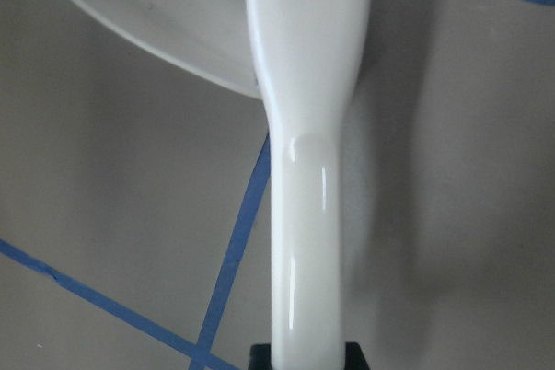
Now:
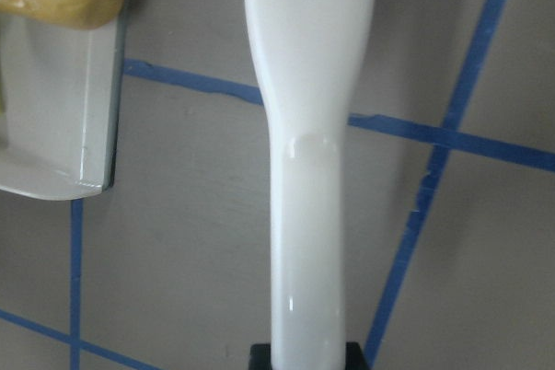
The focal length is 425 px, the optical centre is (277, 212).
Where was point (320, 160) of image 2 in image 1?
moved
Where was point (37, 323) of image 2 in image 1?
[149, 321]
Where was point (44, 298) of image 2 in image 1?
[172, 286]
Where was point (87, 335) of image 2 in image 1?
[223, 349]
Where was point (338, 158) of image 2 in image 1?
moved
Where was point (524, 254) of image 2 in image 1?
out of view
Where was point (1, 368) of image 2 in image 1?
out of view
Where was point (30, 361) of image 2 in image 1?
out of view
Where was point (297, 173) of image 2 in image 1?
moved
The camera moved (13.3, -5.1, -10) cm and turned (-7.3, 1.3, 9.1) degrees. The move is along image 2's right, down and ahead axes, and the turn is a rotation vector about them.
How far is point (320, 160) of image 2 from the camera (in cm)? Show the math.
In image 1: it moved, so can't triangulate
Depth by eye ~ 12.8 cm
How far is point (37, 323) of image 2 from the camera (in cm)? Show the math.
In image 1: (149, 321)
Lens distortion: small
Without the rotation = (149, 321) rotated by (7.3, -1.3, -9.1) degrees = (156, 285)
Parallax in x = 156 - 37 = 119 px
Pixels from centre = 156 - 277 = -121 px
Depth = (focal length * move right - pixels from centre * move ahead) / parallax = (425 * 13.3 - (-121) * (-10)) / 119 = (5652.5 - 1210) / 119 = 4442.5 / 119 = 37.3 cm
